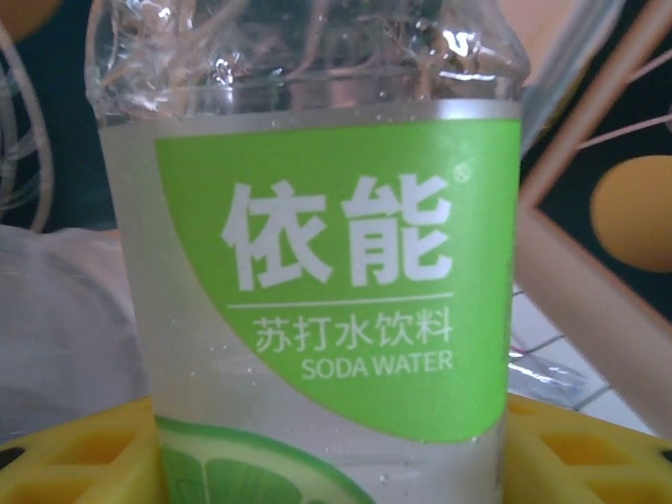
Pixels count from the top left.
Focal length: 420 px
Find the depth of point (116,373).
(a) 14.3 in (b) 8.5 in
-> (b)
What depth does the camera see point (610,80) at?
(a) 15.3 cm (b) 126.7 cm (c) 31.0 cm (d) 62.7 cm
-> (d)
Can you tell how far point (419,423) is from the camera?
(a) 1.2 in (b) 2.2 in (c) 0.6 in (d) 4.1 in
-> (b)
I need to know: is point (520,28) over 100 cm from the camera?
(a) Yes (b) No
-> (b)
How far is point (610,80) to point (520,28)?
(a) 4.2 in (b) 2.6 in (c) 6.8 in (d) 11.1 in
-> (c)
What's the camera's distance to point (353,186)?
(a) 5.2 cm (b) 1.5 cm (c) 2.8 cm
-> (a)
